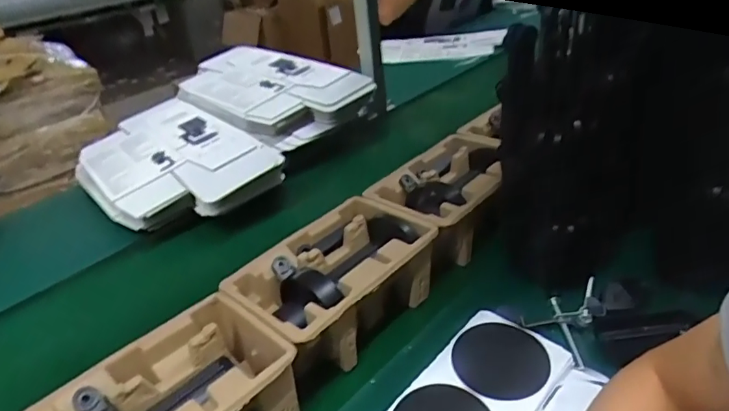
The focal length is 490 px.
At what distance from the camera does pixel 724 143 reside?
47.7 centimetres

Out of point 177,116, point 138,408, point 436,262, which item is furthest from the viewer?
point 177,116

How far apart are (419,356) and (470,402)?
0.348ft

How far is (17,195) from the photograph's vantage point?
1.769 metres

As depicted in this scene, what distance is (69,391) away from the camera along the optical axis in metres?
0.438

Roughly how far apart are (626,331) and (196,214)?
0.670 meters

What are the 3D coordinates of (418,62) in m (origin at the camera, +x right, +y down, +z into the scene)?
(0.168, -0.441, 1.529)

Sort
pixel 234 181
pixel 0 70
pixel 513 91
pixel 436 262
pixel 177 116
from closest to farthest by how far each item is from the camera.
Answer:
pixel 513 91
pixel 436 262
pixel 234 181
pixel 177 116
pixel 0 70

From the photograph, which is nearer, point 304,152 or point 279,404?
point 279,404

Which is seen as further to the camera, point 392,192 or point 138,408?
point 392,192

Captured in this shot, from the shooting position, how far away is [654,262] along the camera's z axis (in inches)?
21.97

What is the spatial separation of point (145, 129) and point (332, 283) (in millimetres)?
705

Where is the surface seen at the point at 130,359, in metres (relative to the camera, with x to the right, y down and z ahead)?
(-0.227, 0.150, 0.481)

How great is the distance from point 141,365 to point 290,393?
0.149m

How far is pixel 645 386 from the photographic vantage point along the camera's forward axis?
1.293 ft

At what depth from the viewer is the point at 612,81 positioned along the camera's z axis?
0.458 m

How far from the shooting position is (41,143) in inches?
70.51

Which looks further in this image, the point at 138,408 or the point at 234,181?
the point at 234,181

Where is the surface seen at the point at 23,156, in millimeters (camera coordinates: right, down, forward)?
(-1168, -168, 1692)

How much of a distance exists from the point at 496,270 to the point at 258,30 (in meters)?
2.373

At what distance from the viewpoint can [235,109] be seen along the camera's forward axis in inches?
39.72

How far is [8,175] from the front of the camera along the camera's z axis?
5.592 feet

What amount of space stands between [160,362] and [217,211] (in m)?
0.376
